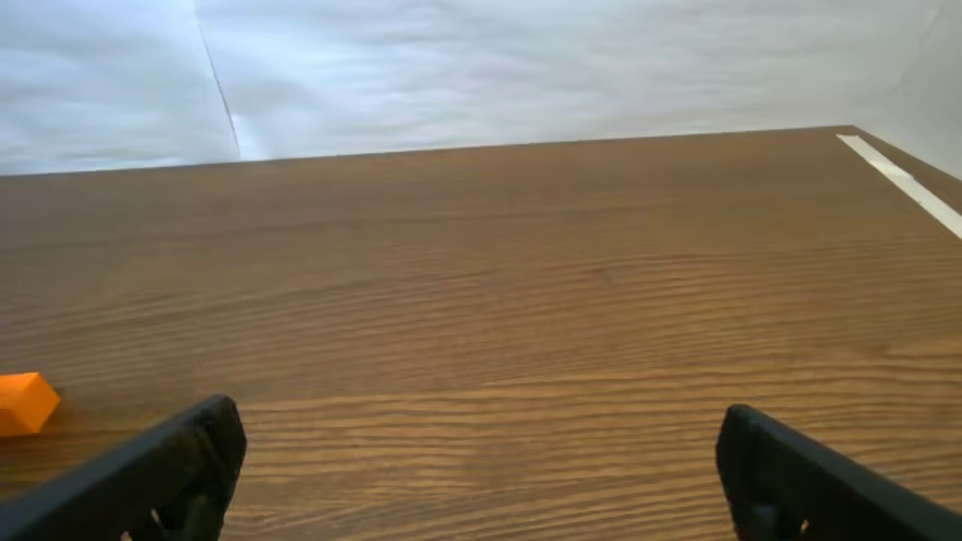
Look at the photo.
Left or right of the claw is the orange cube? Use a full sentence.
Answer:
Relative to the end effector, the orange cube falls on the left.
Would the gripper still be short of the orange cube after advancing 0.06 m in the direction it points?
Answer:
Yes.
